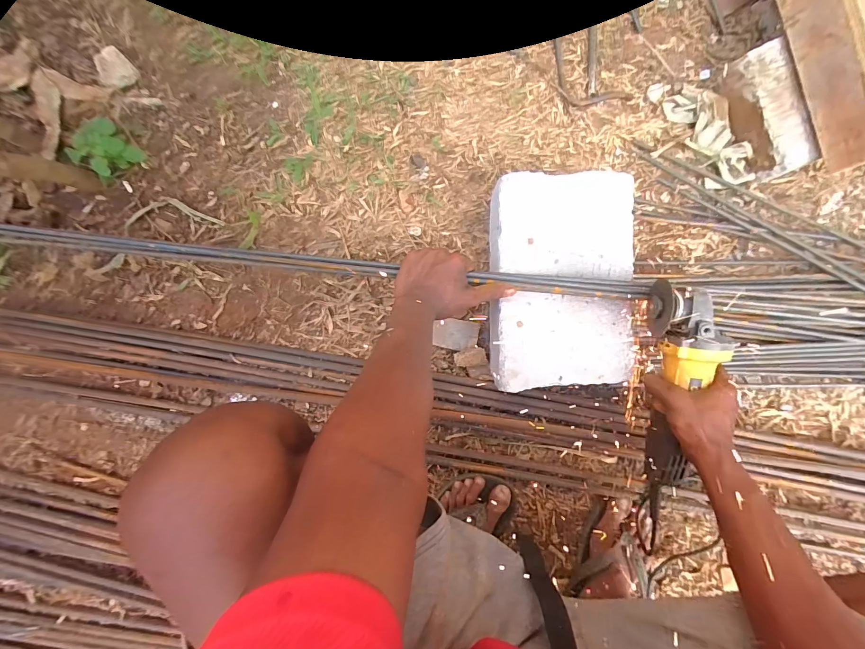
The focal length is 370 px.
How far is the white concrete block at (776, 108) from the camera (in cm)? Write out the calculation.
Edge pixels: (748, 51), (786, 174)
Actual size ≈ 21.1 cm
Size in the image = √((786 - 748)² + (174 - 51)²) = 129 px
Distance = focal length · actual size / size in the image = 370 · 21.1 / 129 = 60.5 cm
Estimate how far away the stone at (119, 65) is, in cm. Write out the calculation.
Edge pixels: (101, 49), (134, 84)
Actual size ≈ 8.3 cm
Size in the image = √((134 - 101)² + (84 - 49)²) = 48 px
Distance = focal length · actual size / size in the image = 370 · 8.3 / 48 = 64.0 cm
